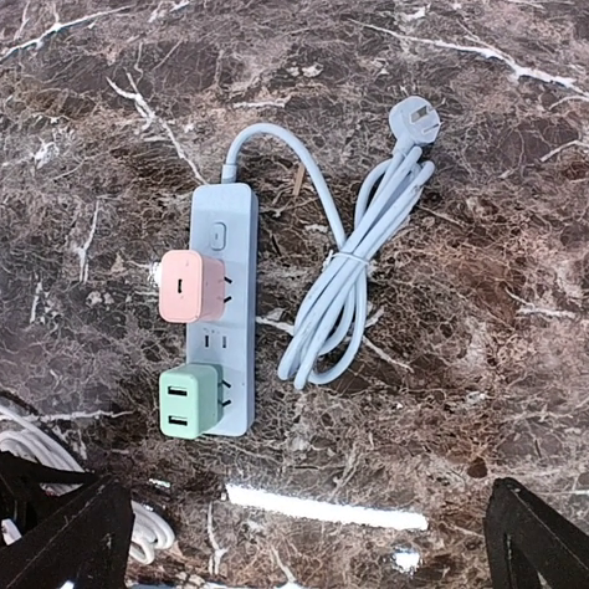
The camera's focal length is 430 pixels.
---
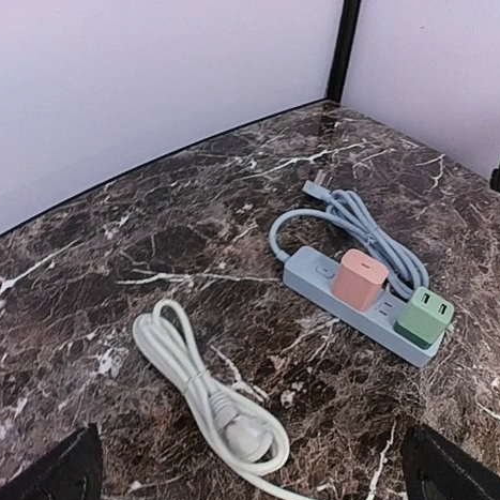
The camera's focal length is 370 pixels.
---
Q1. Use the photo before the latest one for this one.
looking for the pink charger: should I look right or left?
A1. left

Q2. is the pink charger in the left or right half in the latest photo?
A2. right

